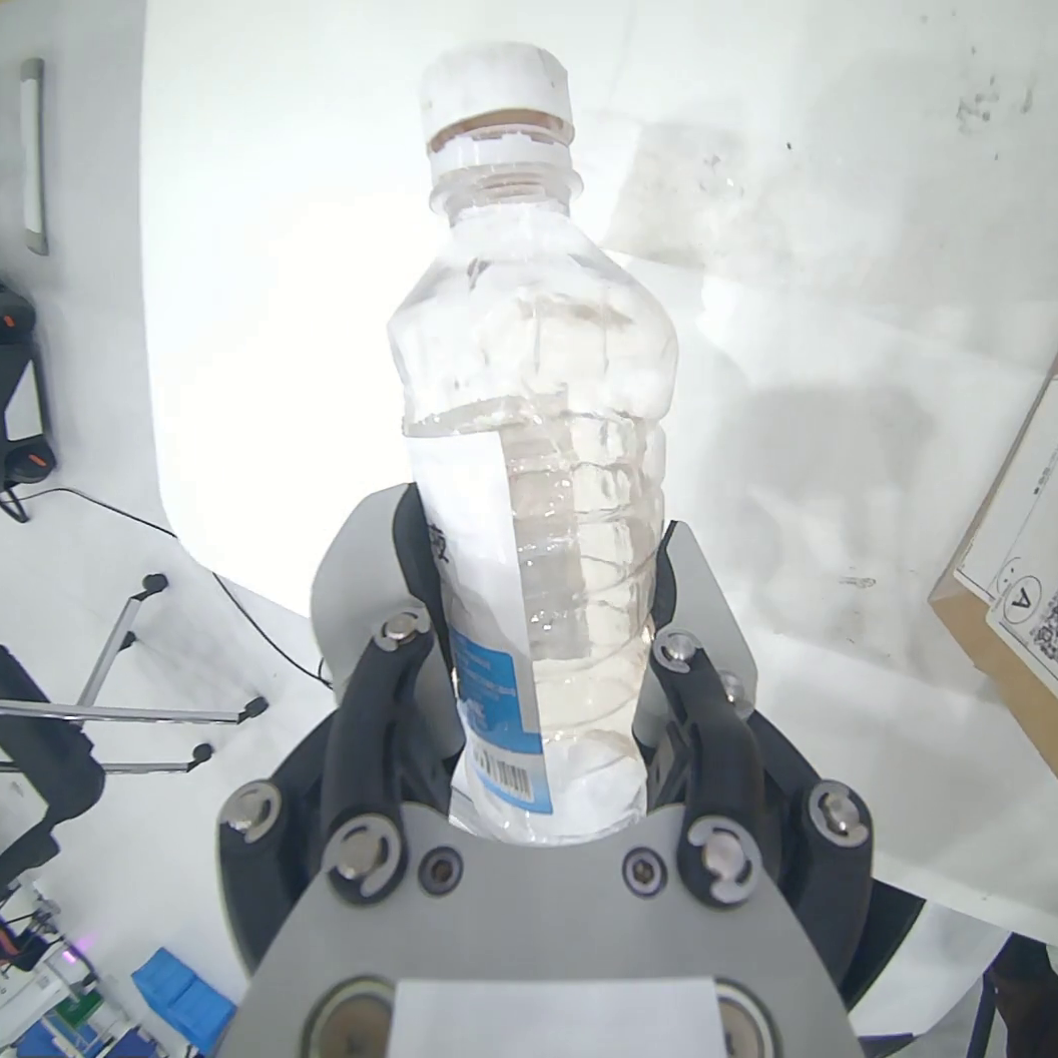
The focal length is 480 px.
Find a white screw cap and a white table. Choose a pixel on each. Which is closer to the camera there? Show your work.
White screw cap: at (495, 86), depth ≈ 8.5 cm
White table: at (826, 301), depth ≈ 16.9 cm
Depths: 8.5 < 16.9
Answer: white screw cap
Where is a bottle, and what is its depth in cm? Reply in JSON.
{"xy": [537, 403], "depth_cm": 8.9}
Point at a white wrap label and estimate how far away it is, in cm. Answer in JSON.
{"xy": [481, 640], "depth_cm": 10.8}
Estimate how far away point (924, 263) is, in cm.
15.5
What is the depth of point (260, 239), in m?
0.244
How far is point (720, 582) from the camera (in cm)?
21.7
